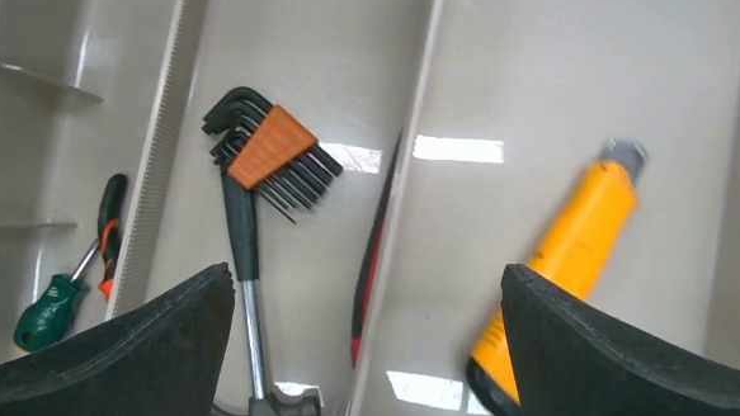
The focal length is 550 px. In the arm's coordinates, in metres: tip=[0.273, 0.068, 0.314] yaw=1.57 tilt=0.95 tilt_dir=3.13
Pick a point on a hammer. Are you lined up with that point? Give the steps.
Hammer: at (276, 412)
Going straight down, the gripper lands at: (361, 261)
Error right in the picture ≈ -0.047 m
Error up in the picture ≈ -0.082 m
Picture right, in the arm's axes = (cos(yaw), sin(yaw)) = (cos(1.57), sin(1.57)) = (0.001, 1.000)
Picture up, in the arm's axes = (-sin(yaw), cos(yaw)) = (-1.000, 0.001)
Move = error right × picture right + error up × picture up = -0.047 × (0.001, 1.000) + (-0.082) × (-1.000, 0.001) = (0.082, -0.047) m
Goal = tip + move = (0.273, 0.068) + (0.082, -0.047) = (0.355, 0.021) m
Length of the move = √(0.082² + (-0.047)²) = 0.095 m
Lined up (within 0.02 m)? 0.095 ≥ 0.02, so no
